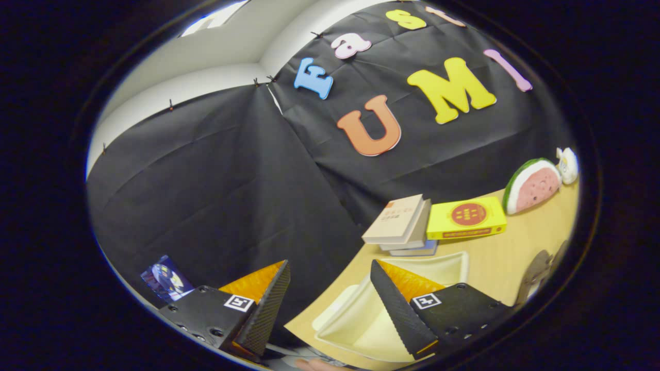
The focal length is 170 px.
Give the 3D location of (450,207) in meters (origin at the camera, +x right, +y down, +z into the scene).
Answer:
(0.413, 0.080, 0.484)

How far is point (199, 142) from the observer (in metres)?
0.722

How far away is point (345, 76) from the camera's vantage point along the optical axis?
75.4 cm

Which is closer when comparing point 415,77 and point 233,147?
point 415,77

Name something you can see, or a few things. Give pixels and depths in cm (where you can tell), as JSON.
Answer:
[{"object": "storage box", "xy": [361, 319]}, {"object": "watermelon-slice plush", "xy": [531, 185]}, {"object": "wooden table", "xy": [495, 268]}, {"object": "black cloth wall", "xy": [216, 190], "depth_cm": 75.3}, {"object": "yellow book", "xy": [466, 219], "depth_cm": 38.9}]

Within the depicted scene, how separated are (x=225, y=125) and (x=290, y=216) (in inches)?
32.24

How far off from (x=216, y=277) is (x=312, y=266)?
1.965ft

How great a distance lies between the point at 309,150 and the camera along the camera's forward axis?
1.078 metres

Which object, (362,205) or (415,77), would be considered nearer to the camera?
(415,77)

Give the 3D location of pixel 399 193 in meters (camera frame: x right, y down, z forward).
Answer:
(0.355, 0.032, 0.861)

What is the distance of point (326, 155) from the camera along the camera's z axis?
40.52 inches

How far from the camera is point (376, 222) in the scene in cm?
63.1

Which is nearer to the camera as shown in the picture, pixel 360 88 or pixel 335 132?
pixel 360 88

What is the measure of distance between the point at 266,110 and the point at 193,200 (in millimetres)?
888

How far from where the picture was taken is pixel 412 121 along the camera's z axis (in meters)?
0.680

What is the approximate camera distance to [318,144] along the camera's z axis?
103.1 centimetres

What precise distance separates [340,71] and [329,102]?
0.249 meters

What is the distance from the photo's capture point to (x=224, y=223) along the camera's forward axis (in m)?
0.735
